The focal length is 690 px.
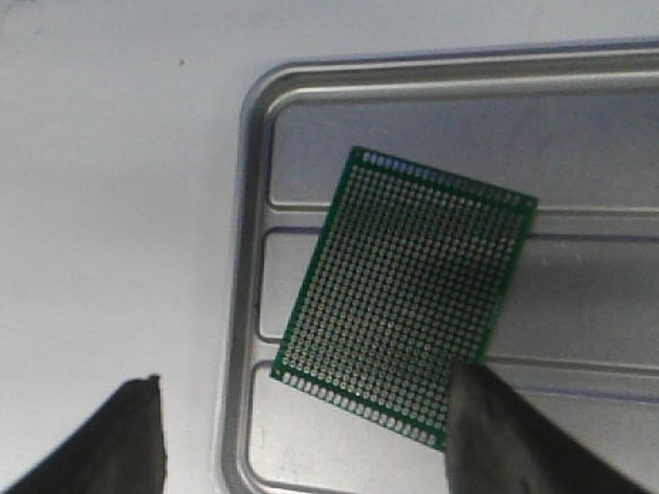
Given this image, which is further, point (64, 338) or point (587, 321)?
point (64, 338)

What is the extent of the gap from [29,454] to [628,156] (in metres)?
0.22

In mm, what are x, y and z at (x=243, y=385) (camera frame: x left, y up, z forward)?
(28, -46, 230)

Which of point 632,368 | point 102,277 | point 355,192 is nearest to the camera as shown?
point 632,368

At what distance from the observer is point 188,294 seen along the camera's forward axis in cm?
24.1

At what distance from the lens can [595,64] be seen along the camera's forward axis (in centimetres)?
20.9

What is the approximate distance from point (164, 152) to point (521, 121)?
0.12 m

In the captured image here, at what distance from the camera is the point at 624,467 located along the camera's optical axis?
19.6 centimetres

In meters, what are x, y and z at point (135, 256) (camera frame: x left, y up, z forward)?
(0.070, -0.003, 0.248)

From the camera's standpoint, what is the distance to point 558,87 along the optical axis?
0.700 feet

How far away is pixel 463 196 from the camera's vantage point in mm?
216

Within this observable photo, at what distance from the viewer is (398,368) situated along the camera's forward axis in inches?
8.47

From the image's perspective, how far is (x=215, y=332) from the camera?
0.24m

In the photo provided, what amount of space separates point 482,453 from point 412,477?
109mm

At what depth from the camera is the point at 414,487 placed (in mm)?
212

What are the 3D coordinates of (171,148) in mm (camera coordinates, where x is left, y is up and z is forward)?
(57, 36, 249)

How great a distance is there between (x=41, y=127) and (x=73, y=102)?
0.052ft

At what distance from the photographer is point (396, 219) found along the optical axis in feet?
0.73

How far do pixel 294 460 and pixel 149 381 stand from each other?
0.06m

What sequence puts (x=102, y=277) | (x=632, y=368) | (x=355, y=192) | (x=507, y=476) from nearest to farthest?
(x=507, y=476), (x=632, y=368), (x=355, y=192), (x=102, y=277)

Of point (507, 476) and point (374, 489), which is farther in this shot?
point (374, 489)

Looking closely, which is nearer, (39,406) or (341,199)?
(341,199)

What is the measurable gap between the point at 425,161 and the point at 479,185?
1.9 centimetres
